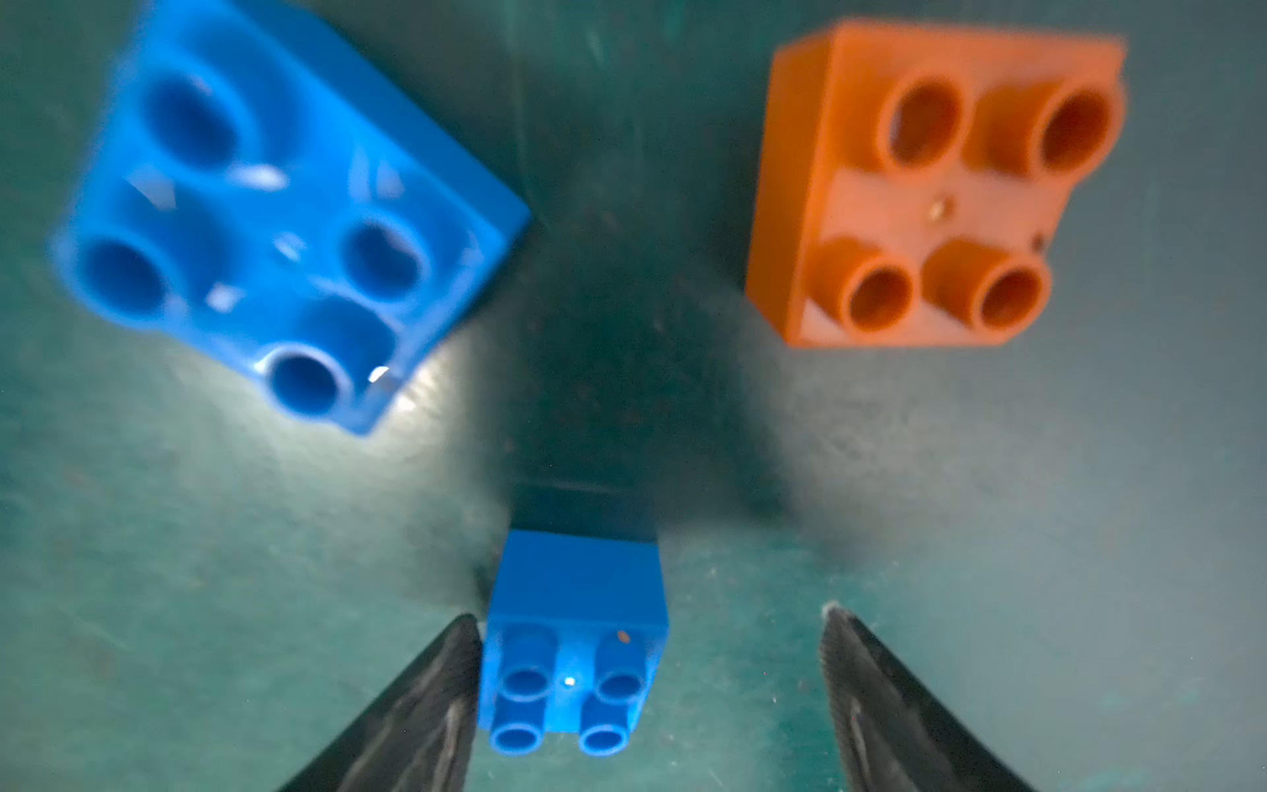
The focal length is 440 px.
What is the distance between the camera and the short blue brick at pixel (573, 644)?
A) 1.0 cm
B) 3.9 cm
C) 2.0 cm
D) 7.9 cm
D) 7.9 cm
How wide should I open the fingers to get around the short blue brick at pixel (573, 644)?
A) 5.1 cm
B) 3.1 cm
B) 3.1 cm
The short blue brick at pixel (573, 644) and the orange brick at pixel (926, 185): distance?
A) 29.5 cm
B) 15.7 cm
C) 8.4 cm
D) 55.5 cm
C) 8.4 cm
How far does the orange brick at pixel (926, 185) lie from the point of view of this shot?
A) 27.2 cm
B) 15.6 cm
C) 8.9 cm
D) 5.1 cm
D) 5.1 cm
